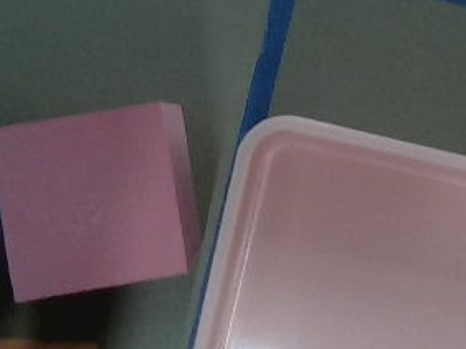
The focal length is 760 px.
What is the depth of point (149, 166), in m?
0.26
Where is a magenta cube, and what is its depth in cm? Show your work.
Position in the image: (95, 187)
Opposite edges: (83, 114), (111, 284)
Apparent size = √((111 − 83)² + (284 − 114)²) = 172 px
Real size ≈ 5.9 cm
Depth = focal length × real size / apparent size = 760 × 5.9 / 172 = 26.1 cm
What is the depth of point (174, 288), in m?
0.32
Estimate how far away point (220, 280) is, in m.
0.23
